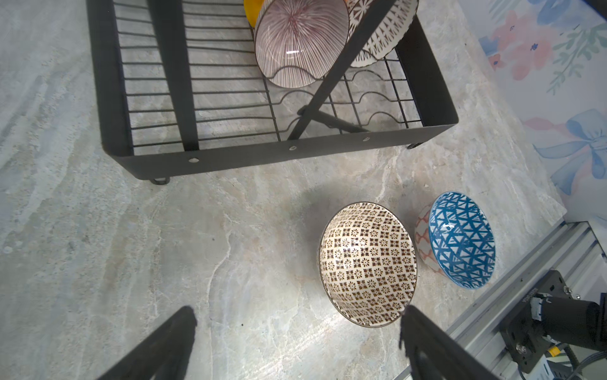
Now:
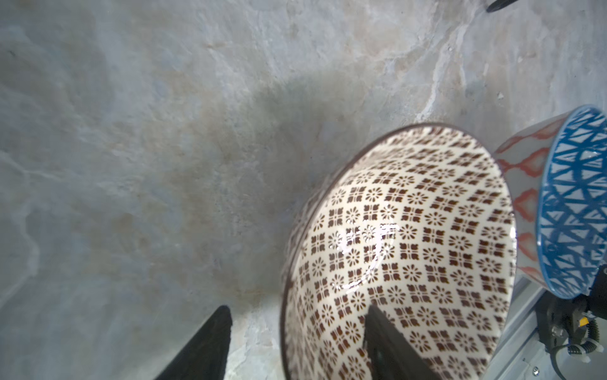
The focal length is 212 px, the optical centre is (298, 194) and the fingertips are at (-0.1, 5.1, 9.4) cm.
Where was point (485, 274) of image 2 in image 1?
[406, 264]
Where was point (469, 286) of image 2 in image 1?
[401, 272]
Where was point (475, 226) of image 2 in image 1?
[397, 243]
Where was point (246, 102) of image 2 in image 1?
[299, 196]
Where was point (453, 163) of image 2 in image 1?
[379, 215]
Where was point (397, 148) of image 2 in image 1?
[353, 209]
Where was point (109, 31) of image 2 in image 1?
[257, 176]
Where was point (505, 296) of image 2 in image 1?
[414, 273]
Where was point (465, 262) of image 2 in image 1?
[398, 261]
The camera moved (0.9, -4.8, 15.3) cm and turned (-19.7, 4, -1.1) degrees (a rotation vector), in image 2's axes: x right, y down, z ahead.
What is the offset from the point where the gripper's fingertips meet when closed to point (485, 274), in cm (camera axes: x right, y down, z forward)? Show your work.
In image 1: (406, 264)
Lens distortion: small
Without the rotation = (406, 264) rotated by (19.7, -4, 1.1) degrees = (382, 189)
Shift in x = 382 - 485 = -103 px
Pixels from centre = 382 - 298 = 84 px
Depth = (focal length * move right - pixels from centre * move ahead) / shift = (212 * 0.9 - 84 * 15.3) / (-103) = (190.8 - 1285.2) / (-103) = -1094.4 / (-103) = 10.6 cm
Right of the camera ≈ 9.4 cm
Down from the camera ≈ 3.7 cm
Offset = (right, down, depth) - fingertips = (9.4, 3.7, 10.6) - (-0.1, 5.1, 9.4) = (9.5, -1.4, 1.2) cm
Between the fingers? no
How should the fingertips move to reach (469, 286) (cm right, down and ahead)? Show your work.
In image 1: (401, 272)
Lens distortion: small
Without the rotation = (401, 272) rotated by (19.7, -4, 1.1) degrees = (377, 196)
Shift in x = 377 - 469 = -92 px
Pixels from centre = 377 - 298 = 79 px
Depth = (focal length * move right - pixels from centre * move ahead) / shift = (212 * 0.9 - 79 * 15.3) / (-92) = (190.8 - 1208.7) / (-92) = -1017.9 / (-92) = 11.1 cm
Right of the camera ≈ 9.0 cm
Down from the camera ≈ 4.5 cm
Offset = (right, down, depth) - fingertips = (9.0, 4.5, 11.1) - (-0.1, 5.1, 9.4) = (9.1, -0.6, 1.7) cm
Between the fingers? no
